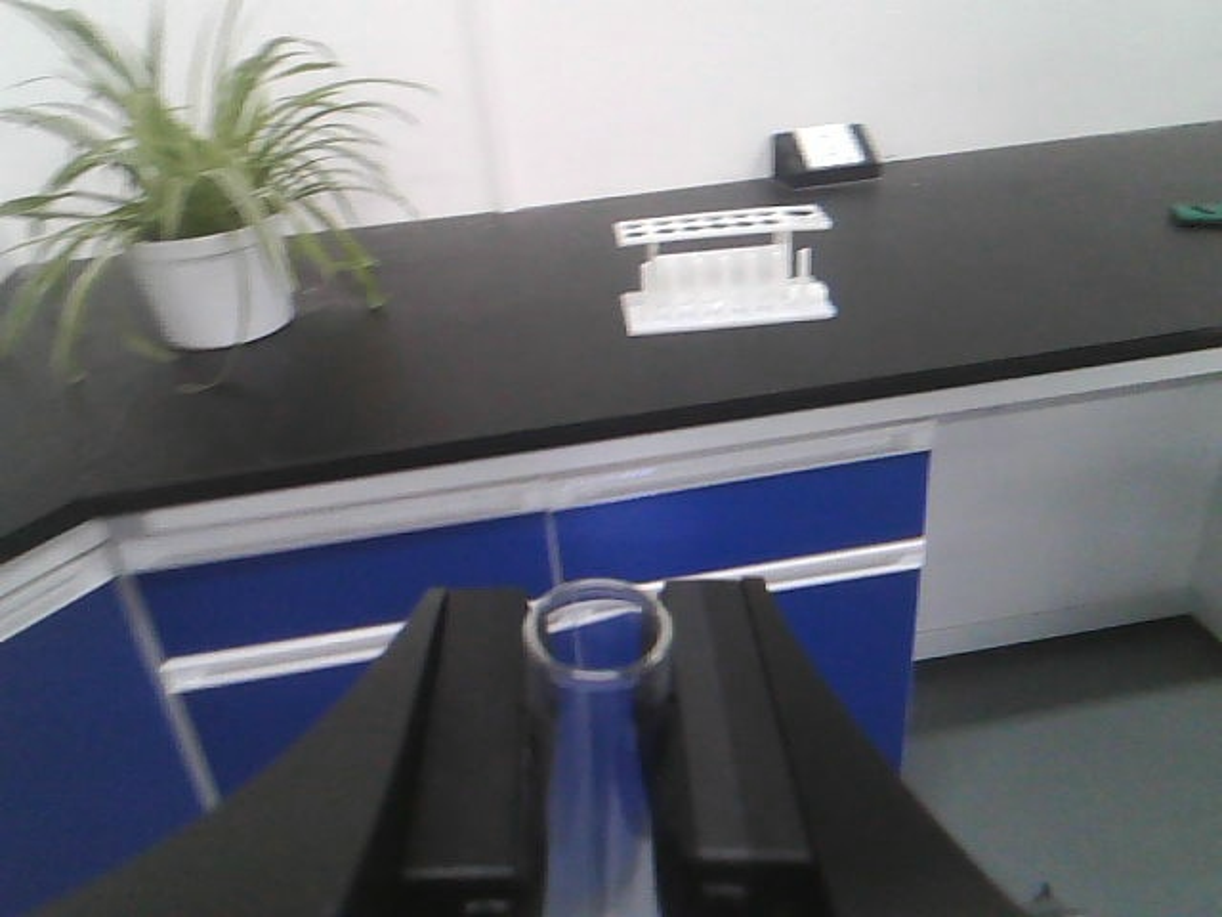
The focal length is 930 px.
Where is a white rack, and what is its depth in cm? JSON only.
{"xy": [753, 285], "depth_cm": 100.5}
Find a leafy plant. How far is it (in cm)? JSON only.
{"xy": [270, 138], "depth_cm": 103.0}
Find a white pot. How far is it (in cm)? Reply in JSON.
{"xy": [214, 291], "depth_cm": 99.7}
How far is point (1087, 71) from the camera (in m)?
1.520
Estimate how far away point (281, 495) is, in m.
0.825
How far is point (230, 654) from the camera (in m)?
0.914
